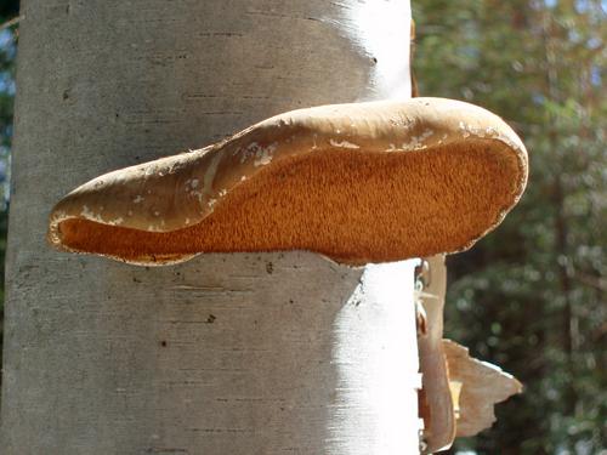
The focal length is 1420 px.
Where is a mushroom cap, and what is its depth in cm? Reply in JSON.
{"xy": [311, 189], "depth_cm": 54.8}
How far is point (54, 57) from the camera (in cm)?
58.0
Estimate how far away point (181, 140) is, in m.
0.548
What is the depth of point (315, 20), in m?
0.572
